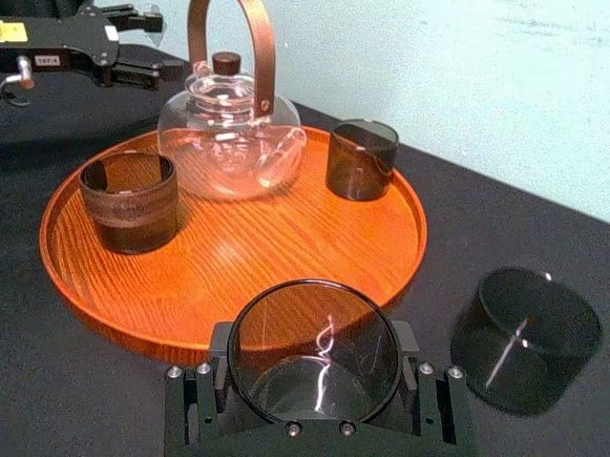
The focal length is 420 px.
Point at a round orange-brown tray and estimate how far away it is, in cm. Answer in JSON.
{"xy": [155, 302], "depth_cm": 28.9}
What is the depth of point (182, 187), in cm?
39.4
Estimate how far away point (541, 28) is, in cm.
39.8
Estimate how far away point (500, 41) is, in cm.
42.5
